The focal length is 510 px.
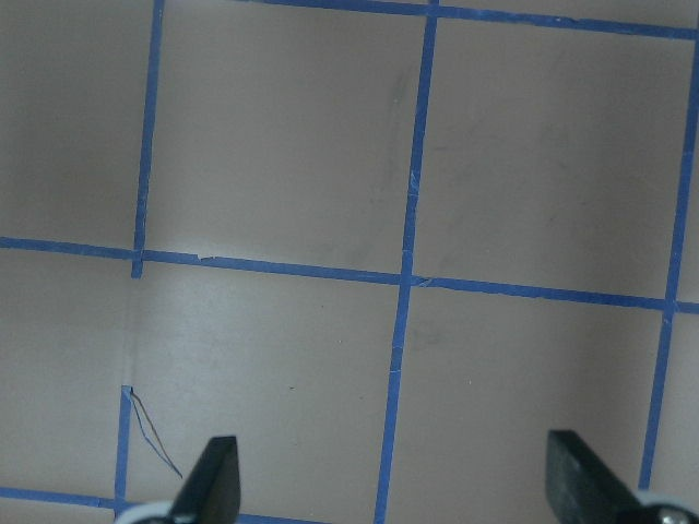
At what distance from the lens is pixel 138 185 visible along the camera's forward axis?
46.2 cm

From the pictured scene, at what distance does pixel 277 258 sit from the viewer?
1.516 ft

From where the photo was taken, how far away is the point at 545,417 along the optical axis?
18.29 inches

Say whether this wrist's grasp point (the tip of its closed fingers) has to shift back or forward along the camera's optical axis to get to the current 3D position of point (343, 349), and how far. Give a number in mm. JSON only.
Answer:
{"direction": "forward", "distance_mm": 306}

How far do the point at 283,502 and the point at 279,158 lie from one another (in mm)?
319

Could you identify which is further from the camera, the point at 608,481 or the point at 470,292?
the point at 470,292

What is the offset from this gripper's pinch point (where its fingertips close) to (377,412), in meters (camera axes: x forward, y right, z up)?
(0.308, 0.012, -0.081)

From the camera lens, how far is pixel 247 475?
475 millimetres

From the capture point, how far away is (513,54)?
44.6cm

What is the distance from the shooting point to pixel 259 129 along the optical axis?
0.456m

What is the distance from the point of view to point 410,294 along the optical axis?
18.16 inches

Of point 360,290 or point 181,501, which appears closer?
point 181,501

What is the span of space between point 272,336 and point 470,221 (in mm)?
208

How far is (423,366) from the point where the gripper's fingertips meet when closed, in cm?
31.2

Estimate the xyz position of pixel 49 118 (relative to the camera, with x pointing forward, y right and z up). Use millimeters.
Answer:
(460, -275, 131)

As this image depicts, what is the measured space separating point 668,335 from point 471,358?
17.9 cm

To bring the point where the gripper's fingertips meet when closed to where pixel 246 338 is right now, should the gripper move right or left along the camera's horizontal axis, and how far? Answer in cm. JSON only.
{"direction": "left", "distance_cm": 10.9}

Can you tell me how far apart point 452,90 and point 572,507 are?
0.388m

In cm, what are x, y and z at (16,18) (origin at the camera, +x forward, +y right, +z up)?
(45.5, -30.3, 22.1)

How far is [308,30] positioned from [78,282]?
31.1cm

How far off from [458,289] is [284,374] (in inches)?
6.97

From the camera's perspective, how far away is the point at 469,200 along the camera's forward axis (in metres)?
0.455

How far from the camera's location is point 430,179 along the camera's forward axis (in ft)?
1.491

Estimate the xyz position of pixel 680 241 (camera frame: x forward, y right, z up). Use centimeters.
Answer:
(45.2, 29.4, 1.8)
